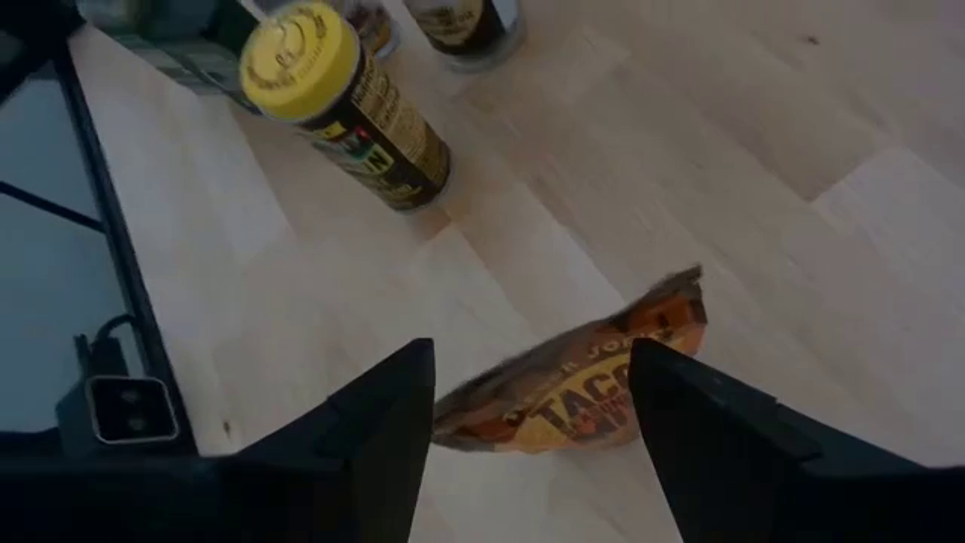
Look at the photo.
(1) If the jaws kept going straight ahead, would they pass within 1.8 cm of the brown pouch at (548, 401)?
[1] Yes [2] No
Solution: 2
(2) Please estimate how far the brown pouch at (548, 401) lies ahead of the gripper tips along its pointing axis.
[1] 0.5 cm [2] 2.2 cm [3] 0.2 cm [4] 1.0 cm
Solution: 2
